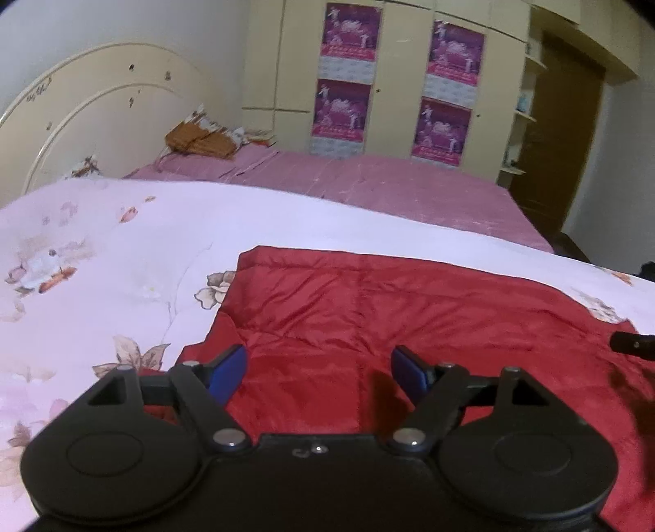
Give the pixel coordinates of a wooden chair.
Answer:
wooden chair not found
